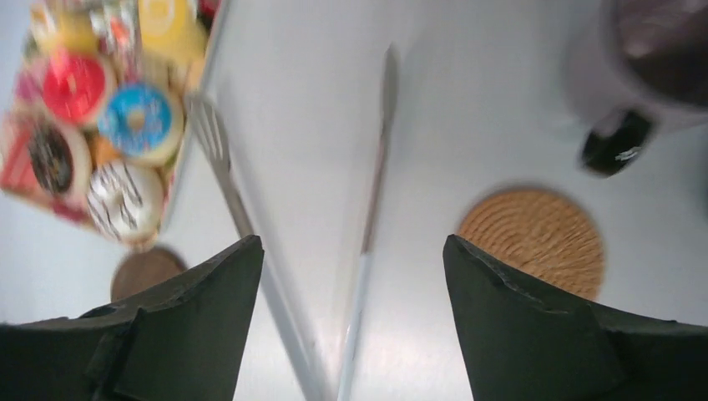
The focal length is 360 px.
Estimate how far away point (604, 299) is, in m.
0.238
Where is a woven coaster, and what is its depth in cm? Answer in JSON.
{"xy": [529, 227], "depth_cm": 24.7}
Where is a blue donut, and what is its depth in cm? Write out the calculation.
Position in the image: (139, 98)
Edge pixels: (118, 149), (158, 89)
Size in the image = sqrt((158 - 118)**2 + (149 - 89)**2) = 72 px
Real size ~ 6.1 cm
Distance = focal length * real size / size in the image = 360 * 6.1 / 72 = 30.5 cm
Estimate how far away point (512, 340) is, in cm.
8.6
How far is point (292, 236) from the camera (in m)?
0.299
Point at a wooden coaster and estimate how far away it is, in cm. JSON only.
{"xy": [149, 267], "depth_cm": 32.8}
